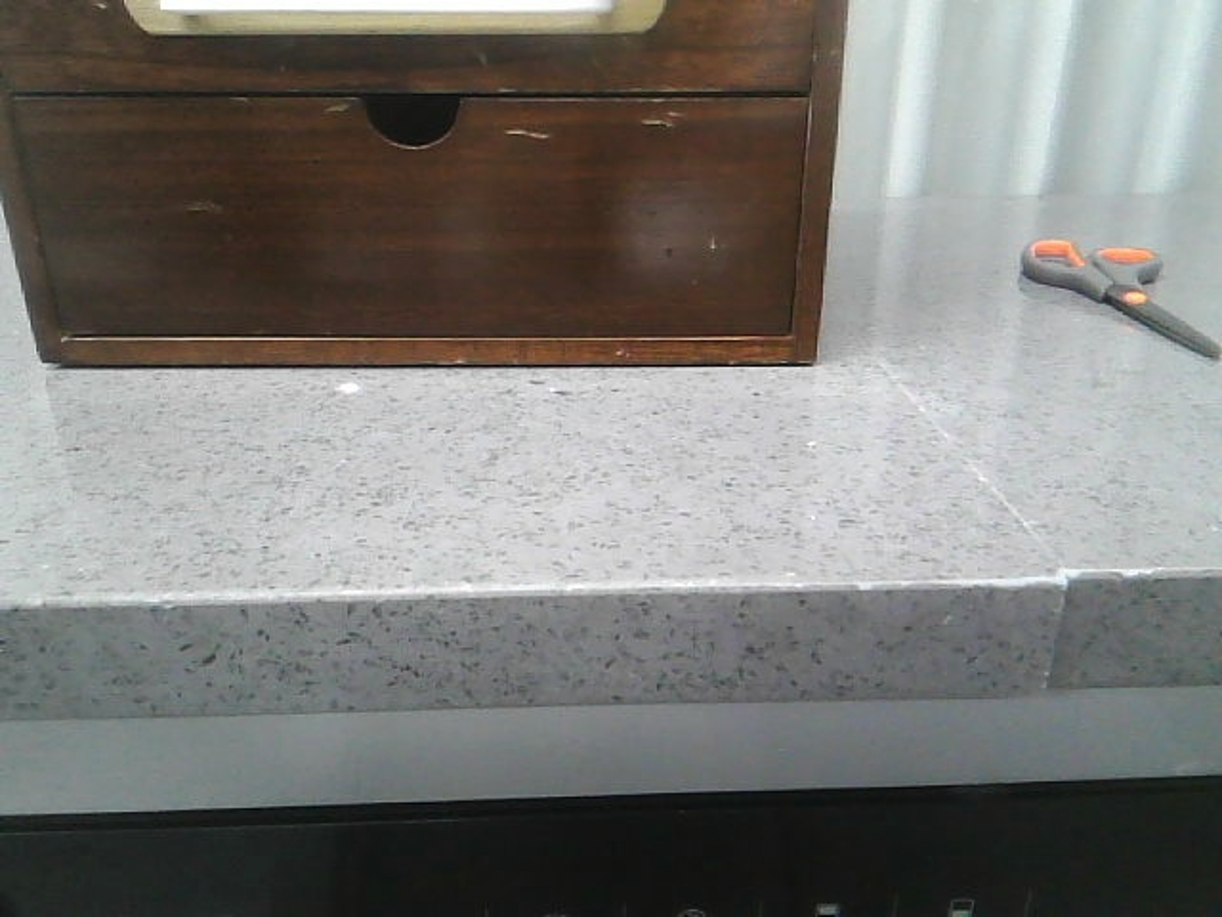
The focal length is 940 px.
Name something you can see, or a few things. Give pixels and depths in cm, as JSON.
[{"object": "upper wooden drawer", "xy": [338, 46], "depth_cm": 37.1}, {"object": "lower wooden drawer", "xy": [153, 216], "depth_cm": 39.7}, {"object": "dark wooden drawer cabinet", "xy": [252, 184], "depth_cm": 39.2}]
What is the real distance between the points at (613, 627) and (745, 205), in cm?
20.9
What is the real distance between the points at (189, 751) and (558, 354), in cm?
21.5
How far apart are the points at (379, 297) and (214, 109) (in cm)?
9.7
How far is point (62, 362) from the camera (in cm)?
41.8
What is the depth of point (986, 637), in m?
0.267
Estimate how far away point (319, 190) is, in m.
0.393
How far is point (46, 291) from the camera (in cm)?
40.7
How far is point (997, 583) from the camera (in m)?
0.262
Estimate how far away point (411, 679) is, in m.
0.266
